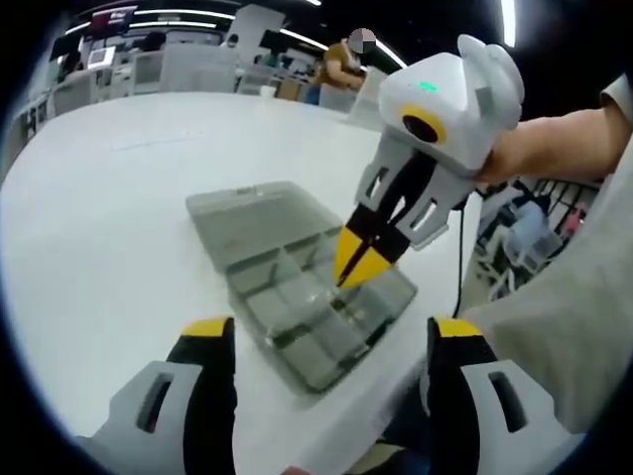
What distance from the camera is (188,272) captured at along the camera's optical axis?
0.187 metres

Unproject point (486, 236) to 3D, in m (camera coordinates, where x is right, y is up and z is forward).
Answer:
(2.324, -0.012, 2.263)

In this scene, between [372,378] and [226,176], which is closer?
[372,378]

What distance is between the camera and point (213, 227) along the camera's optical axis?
0.217 m

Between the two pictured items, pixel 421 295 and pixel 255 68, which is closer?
pixel 421 295

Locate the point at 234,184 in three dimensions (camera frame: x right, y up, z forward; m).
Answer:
(-0.131, 0.083, 0.315)

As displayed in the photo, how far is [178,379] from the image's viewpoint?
0.045 m

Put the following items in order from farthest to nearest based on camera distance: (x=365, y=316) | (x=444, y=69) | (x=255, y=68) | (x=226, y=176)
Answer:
1. (x=255, y=68)
2. (x=226, y=176)
3. (x=365, y=316)
4. (x=444, y=69)

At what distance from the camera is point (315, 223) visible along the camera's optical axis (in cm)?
28.8

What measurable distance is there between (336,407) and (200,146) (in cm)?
47.4

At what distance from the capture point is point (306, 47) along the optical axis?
312.5cm

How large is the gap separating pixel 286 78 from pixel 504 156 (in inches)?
171.80

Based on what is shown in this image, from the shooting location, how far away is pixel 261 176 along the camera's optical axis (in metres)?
0.357

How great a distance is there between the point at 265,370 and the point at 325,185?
0.344 m

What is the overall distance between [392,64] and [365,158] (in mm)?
4730

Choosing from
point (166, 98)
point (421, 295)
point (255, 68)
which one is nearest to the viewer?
point (421, 295)

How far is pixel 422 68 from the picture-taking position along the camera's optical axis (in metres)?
0.073

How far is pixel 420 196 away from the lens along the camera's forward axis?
0.441 feet

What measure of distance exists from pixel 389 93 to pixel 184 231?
243mm

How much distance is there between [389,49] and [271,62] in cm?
240.1

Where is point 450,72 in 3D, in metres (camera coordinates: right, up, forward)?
(0.066, 0.083, 0.067)

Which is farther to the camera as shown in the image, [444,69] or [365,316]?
[365,316]

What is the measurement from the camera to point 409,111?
0.085 m
